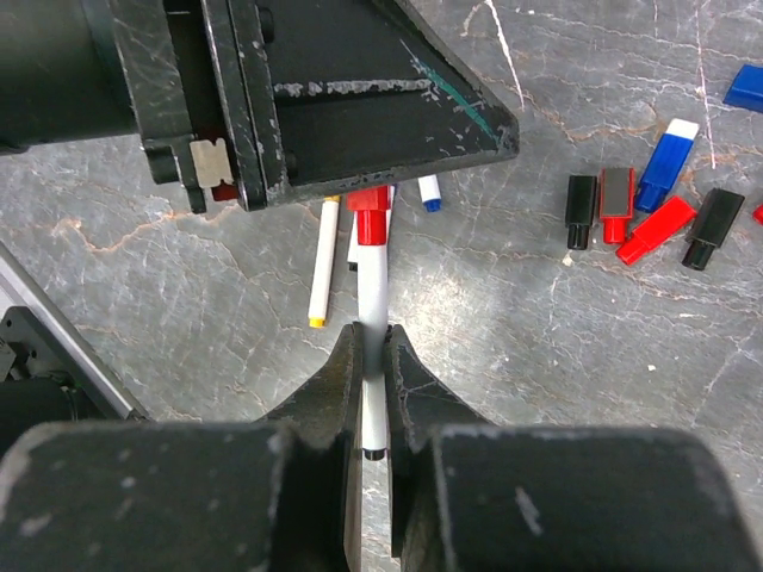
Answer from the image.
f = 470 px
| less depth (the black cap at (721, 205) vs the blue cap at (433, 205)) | the black cap |
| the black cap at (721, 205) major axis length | 33 mm |
